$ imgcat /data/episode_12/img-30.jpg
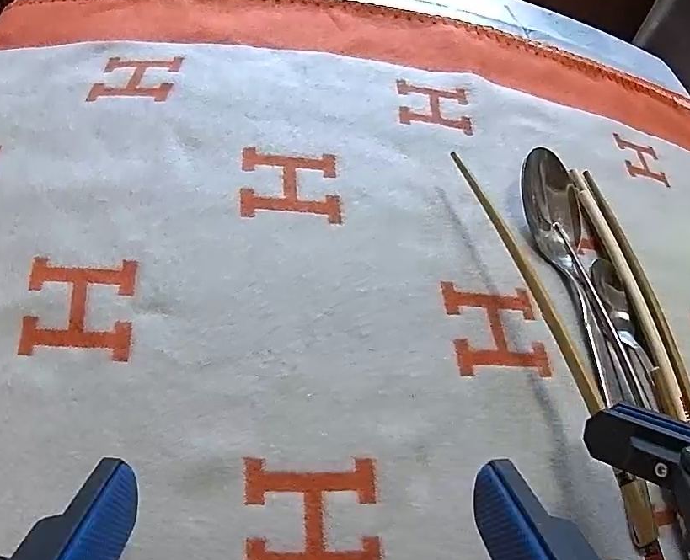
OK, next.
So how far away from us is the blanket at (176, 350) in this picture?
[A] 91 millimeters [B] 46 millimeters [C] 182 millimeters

[C] 182 millimeters

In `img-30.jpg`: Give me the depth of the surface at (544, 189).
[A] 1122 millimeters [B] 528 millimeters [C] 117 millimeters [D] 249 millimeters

[D] 249 millimeters

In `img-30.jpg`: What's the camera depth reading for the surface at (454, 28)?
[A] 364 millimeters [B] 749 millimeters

[A] 364 millimeters

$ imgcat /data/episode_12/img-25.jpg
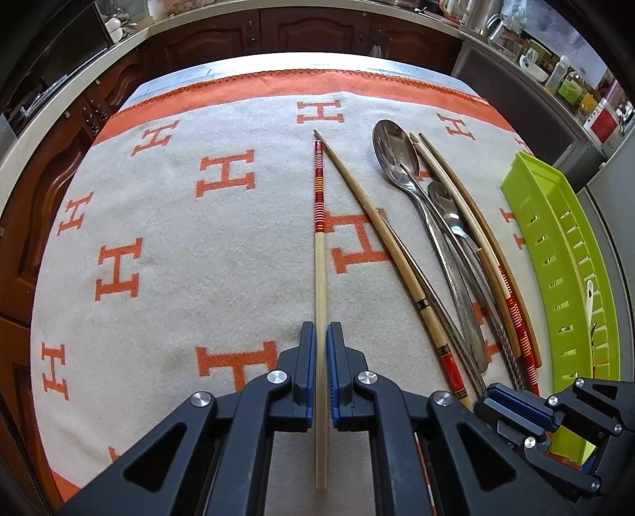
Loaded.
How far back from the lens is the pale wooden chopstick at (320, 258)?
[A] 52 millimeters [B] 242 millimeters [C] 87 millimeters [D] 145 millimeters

[D] 145 millimeters

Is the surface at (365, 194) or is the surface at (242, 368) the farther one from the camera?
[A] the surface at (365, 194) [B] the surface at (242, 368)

[A] the surface at (365, 194)

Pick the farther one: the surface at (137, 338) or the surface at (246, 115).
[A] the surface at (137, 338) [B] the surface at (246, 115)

[B] the surface at (246, 115)

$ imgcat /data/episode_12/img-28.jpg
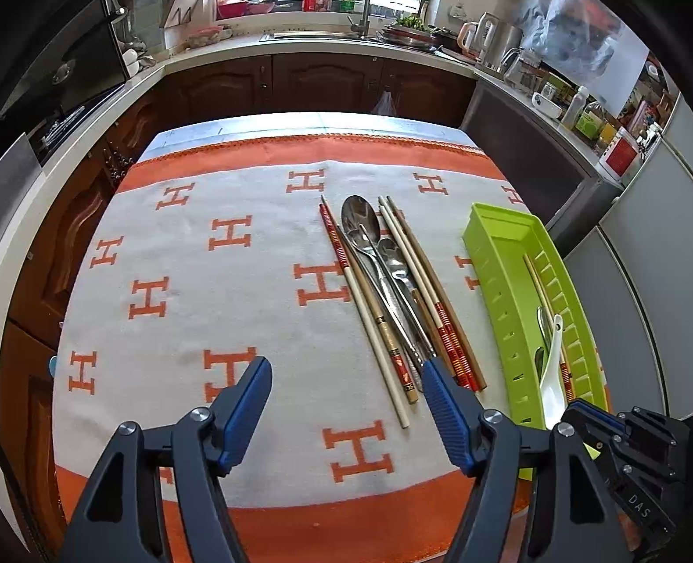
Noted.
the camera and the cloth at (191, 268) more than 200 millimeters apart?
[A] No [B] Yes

[B] Yes

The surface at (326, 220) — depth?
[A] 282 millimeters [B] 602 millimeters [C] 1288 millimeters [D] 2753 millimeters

[A] 282 millimeters

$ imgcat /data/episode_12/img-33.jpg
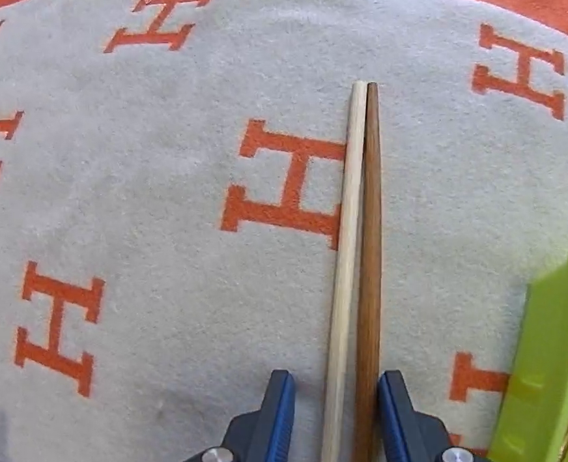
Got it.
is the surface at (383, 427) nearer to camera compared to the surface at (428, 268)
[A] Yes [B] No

[A] Yes

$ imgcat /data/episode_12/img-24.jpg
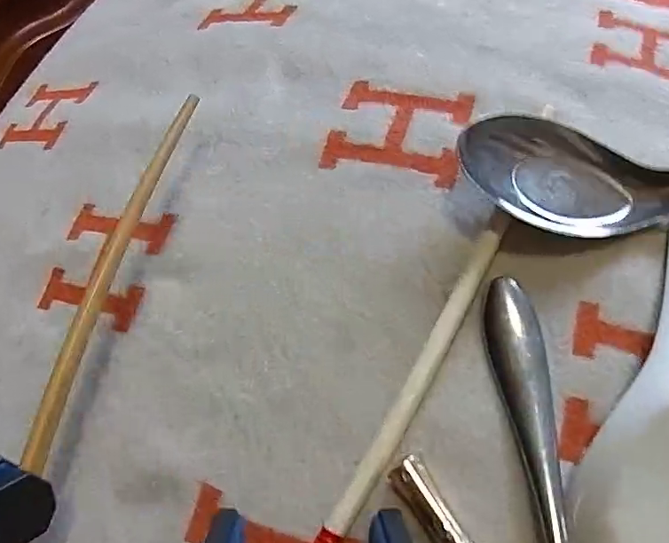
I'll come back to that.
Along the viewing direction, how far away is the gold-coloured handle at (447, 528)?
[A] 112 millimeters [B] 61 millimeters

[A] 112 millimeters

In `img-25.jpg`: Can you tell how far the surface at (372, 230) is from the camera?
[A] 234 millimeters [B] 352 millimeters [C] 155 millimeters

[C] 155 millimeters

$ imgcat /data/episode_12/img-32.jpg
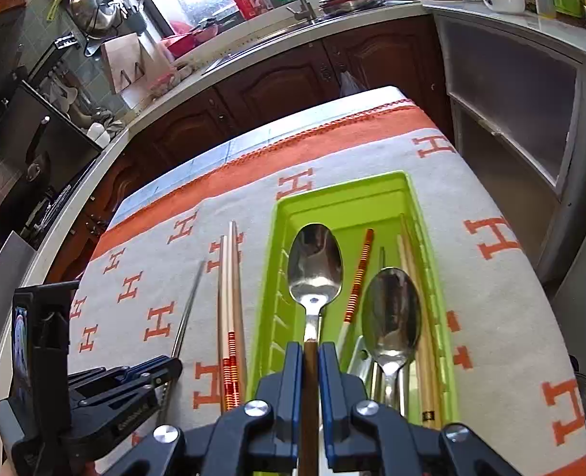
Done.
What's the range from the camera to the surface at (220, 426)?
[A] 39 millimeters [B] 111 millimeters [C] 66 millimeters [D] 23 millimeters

[C] 66 millimeters

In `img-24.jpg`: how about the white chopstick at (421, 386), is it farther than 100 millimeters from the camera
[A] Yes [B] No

[A] Yes

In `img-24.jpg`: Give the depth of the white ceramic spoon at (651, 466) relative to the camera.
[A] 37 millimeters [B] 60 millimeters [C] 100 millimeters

[C] 100 millimeters

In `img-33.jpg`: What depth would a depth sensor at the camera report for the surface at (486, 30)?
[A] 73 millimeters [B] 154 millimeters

[B] 154 millimeters

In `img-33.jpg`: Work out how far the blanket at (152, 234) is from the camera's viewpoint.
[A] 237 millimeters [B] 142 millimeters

[B] 142 millimeters

